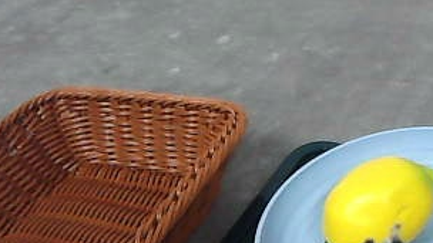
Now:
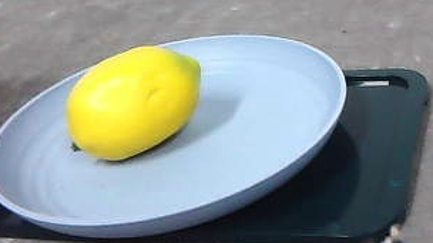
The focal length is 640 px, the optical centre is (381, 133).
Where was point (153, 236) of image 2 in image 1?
out of view
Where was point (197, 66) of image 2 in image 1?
out of view
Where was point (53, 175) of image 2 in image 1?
out of view
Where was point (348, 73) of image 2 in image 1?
out of view
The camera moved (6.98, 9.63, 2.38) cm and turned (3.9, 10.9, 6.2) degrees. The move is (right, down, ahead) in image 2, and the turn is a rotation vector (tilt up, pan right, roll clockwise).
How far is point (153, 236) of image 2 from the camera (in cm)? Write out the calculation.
In image 1: out of view, so can't triangulate
Depth by eye ≈ 32.2 cm
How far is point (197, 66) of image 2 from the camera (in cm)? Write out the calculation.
In image 1: out of view, so can't triangulate
Depth by eye ≈ 38.1 cm
